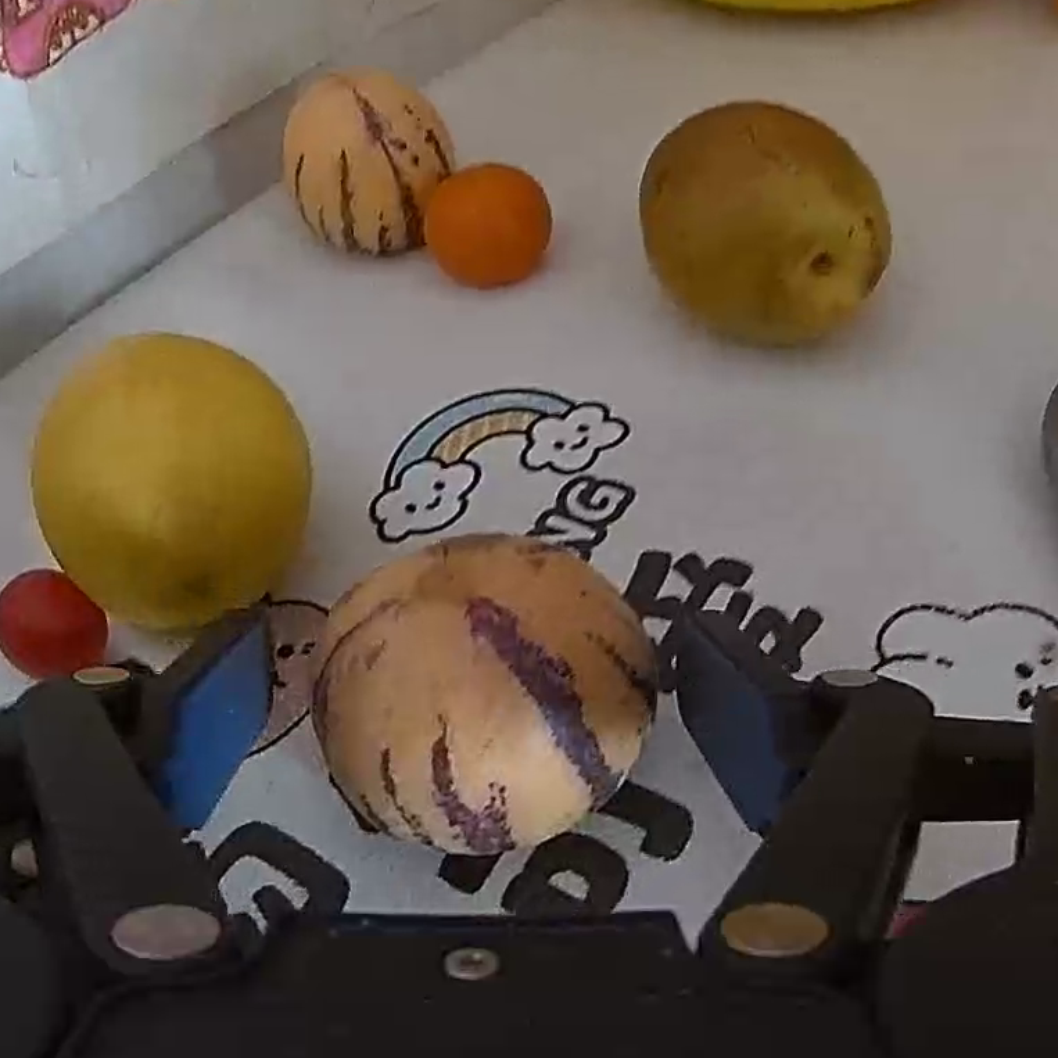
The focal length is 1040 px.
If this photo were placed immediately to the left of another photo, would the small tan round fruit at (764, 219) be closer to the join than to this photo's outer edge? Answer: yes
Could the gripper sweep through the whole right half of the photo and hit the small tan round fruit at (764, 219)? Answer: yes
